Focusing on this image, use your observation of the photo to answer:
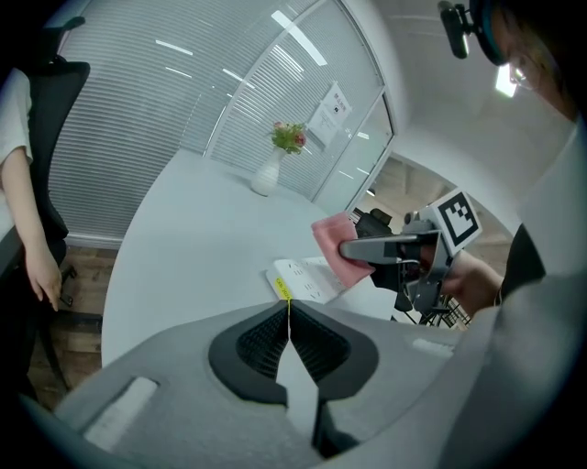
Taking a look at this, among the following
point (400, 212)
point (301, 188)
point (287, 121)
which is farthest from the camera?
point (400, 212)

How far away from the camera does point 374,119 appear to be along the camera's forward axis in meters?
1.337

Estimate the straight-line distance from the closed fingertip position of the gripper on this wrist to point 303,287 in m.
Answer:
0.069

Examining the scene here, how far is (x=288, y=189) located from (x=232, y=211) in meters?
0.939

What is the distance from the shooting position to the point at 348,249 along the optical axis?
0.619 feet

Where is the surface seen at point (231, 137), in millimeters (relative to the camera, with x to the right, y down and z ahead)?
(-373, -580, 703)

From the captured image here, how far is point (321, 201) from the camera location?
167.3 centimetres

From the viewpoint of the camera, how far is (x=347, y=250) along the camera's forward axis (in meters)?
0.189

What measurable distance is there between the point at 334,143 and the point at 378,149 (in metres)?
1.140

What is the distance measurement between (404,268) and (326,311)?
173 millimetres

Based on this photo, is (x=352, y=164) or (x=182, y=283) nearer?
(x=182, y=283)

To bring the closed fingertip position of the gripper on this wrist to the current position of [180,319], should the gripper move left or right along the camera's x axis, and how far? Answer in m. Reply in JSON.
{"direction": "left", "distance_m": 0.106}

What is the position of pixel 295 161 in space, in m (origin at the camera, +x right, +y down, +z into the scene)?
(0.024, -0.601, 1.088)

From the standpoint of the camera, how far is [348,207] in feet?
7.001

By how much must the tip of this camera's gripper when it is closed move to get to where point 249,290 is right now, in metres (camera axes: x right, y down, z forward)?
(-0.061, 0.018, 0.048)

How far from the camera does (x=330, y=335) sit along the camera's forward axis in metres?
0.061

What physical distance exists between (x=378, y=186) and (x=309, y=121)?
468.3 centimetres

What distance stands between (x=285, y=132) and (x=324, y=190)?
1218mm

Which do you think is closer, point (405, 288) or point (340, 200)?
point (405, 288)

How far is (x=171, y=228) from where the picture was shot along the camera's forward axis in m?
0.163

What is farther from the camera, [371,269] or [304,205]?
[304,205]

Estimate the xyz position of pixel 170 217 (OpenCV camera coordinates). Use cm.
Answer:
(-19.6, -2.4, 17.8)

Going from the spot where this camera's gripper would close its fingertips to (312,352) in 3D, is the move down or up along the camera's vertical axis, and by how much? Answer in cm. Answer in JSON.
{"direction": "down", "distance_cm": 2.6}

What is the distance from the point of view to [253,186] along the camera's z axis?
0.536m

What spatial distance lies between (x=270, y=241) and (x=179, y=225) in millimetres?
169

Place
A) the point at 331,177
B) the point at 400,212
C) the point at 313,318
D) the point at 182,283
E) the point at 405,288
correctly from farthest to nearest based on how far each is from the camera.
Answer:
the point at 400,212 → the point at 331,177 → the point at 405,288 → the point at 182,283 → the point at 313,318

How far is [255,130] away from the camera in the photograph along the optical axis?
755 mm
